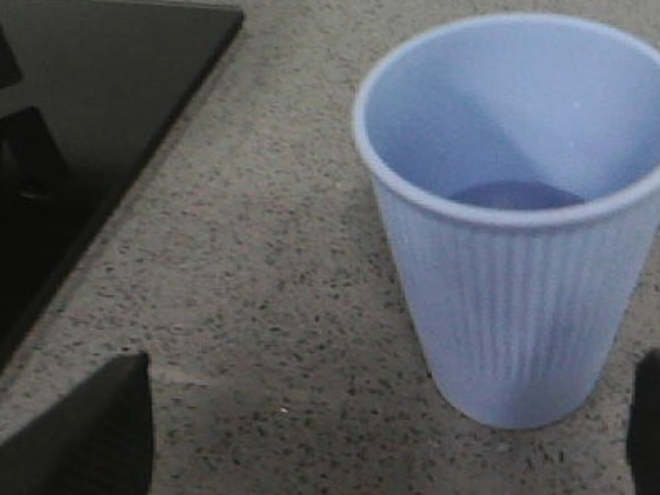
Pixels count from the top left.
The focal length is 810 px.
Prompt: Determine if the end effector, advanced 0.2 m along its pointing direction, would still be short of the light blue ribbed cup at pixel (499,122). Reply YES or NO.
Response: NO

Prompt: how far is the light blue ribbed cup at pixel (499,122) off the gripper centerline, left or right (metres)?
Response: right 0.031 m

